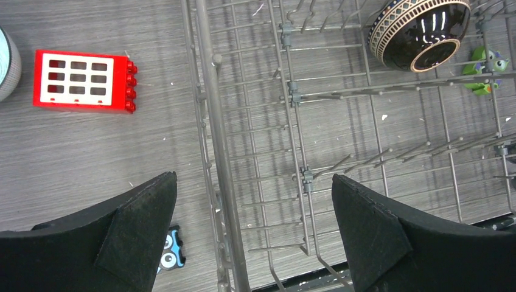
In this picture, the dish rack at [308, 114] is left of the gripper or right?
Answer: right
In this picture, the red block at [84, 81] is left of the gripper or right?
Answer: left
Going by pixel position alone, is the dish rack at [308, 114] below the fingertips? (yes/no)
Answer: no
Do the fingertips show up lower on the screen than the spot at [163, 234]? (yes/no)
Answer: no
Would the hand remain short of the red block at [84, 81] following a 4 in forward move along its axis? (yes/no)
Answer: yes
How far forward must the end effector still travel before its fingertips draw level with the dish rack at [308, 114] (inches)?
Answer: 7.6 in
